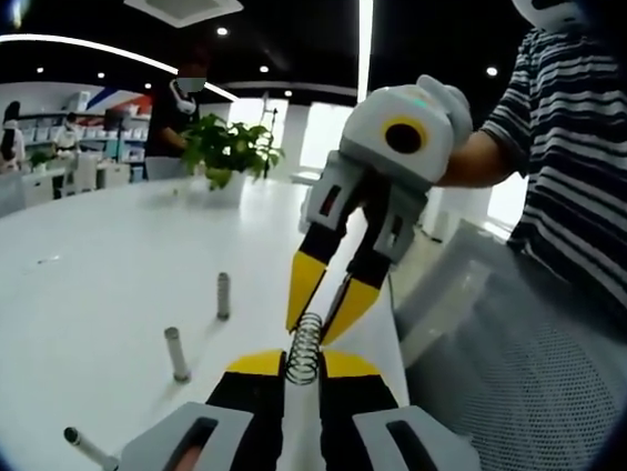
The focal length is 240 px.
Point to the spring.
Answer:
(304,347)

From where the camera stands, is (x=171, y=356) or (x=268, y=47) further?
(x=268, y=47)

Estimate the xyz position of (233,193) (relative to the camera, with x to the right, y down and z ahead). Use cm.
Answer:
(-28.1, -14.8, 78.6)

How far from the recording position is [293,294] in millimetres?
135

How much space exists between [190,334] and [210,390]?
7.5 centimetres

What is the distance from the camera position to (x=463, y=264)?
0.273m

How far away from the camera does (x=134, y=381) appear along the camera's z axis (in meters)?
0.128

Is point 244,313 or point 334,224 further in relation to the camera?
point 244,313

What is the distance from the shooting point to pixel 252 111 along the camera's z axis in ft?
15.453

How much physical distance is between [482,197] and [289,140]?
391.6cm

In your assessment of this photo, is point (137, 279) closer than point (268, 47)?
Yes

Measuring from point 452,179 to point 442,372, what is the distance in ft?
0.806

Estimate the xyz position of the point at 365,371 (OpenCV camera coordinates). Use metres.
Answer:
(0.021, 0.053, 0.080)

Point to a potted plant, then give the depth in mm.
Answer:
[229, 149], 724 mm

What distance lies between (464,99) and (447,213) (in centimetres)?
449.5

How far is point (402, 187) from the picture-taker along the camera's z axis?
168 millimetres

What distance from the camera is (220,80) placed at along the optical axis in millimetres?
4046

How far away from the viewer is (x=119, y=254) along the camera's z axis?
313mm

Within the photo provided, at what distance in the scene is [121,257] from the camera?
1.020 ft
